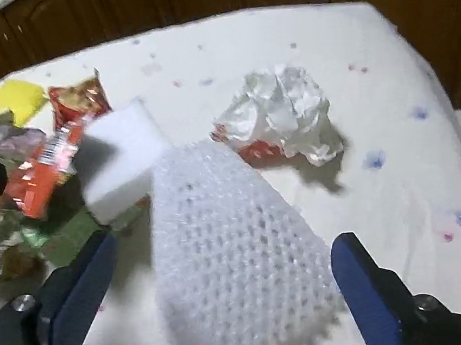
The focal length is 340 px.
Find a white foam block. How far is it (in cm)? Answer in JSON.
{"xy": [120, 148], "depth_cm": 19.2}
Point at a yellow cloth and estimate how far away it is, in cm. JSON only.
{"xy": [23, 97], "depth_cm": 40.7}
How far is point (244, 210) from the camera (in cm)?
15.9
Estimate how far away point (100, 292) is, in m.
0.094
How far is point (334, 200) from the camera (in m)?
0.201
